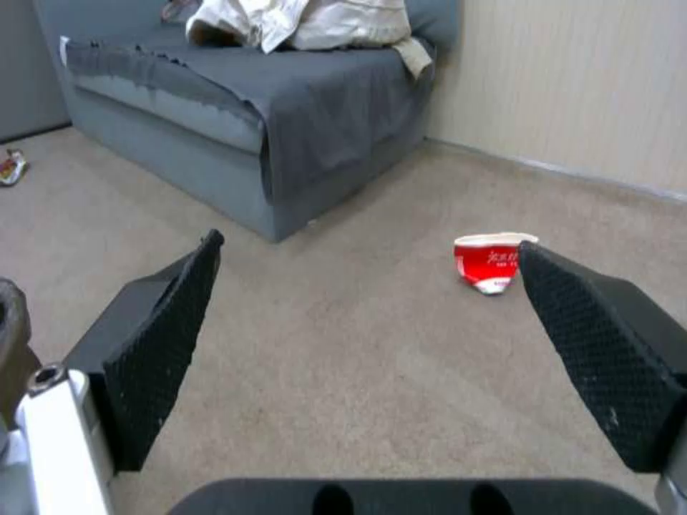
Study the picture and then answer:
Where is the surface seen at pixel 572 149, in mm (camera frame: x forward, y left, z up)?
(1040, -677, 250)

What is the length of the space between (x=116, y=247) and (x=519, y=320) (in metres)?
0.910

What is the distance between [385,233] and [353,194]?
19.3 centimetres

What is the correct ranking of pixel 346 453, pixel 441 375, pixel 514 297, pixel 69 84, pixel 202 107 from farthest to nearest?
pixel 69 84
pixel 202 107
pixel 514 297
pixel 441 375
pixel 346 453

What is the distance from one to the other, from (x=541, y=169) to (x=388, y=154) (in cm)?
48.7

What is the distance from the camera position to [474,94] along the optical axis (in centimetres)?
115.6

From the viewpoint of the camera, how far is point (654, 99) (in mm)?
897

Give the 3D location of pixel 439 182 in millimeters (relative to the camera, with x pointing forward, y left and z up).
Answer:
(1060, -284, 179)

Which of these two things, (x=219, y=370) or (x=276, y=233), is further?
(x=276, y=233)

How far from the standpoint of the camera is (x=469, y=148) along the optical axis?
122.6cm

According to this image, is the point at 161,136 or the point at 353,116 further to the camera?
the point at 161,136

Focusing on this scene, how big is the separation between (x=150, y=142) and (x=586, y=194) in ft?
4.247

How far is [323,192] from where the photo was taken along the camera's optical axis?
892 mm

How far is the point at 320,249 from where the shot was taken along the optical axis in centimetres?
81.1

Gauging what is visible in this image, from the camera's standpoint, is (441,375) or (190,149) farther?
(190,149)

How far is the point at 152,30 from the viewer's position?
1345mm

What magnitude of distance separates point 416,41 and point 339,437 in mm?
865

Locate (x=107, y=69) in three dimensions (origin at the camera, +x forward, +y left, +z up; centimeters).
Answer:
(105.4, 72.5, 44.0)

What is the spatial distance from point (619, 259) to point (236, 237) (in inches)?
34.11

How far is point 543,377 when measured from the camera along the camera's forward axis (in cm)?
53.7

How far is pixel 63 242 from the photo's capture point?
0.876 meters

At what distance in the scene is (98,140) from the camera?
4.630 feet

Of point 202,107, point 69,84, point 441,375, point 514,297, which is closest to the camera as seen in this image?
point 441,375
